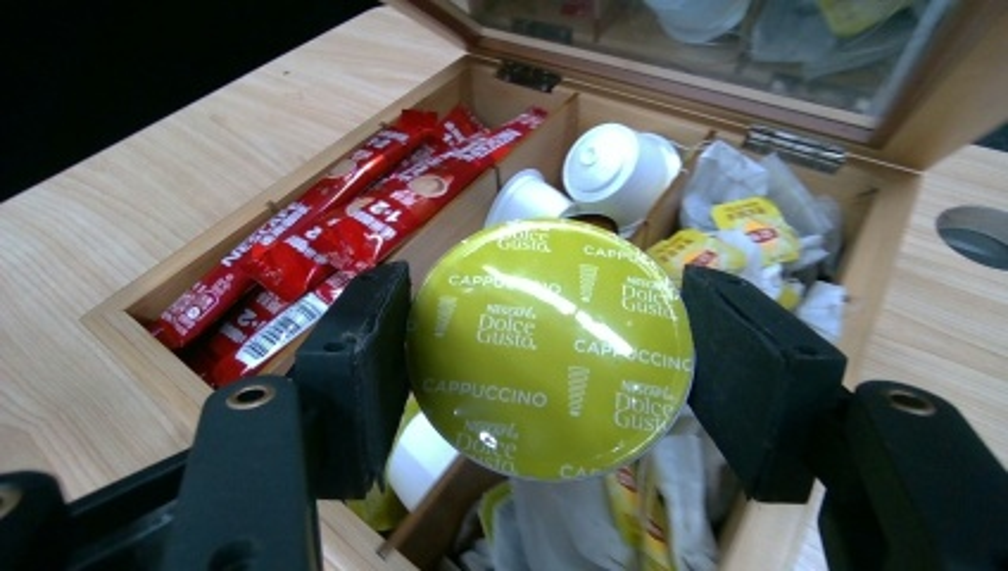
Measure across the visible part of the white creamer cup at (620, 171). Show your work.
Real span: about 3.6 cm
Edge pixels: (606, 214), (633, 133)
Span in pixels = sqrt((633 - 606)^2 + (214 - 133)^2) = 85 px
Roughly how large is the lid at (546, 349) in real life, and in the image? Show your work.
Real span: about 4.6 cm
Edge pixels: (410, 349), (693, 349)
Span in pixels = 693 - 410 = 283 px
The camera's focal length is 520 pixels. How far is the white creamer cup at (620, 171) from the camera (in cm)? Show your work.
Depth = focal length * real span / span in pixels = 520 * 3.6 / 85 = 22.0 cm
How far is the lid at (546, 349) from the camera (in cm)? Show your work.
Depth = focal length * real span / span in pixels = 520 * 4.6 / 283 = 8.5 cm
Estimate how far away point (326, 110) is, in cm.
40.7
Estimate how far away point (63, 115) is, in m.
0.536
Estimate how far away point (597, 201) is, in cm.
22.1
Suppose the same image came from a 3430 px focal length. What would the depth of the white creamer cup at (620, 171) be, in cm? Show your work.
Depth = focal length * real span / span in pixels = 3430 * 3.6 / 85 = 145.3 cm
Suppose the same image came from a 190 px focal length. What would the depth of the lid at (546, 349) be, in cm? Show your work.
Depth = focal length * real span / span in pixels = 190 * 4.6 / 283 = 3.1 cm
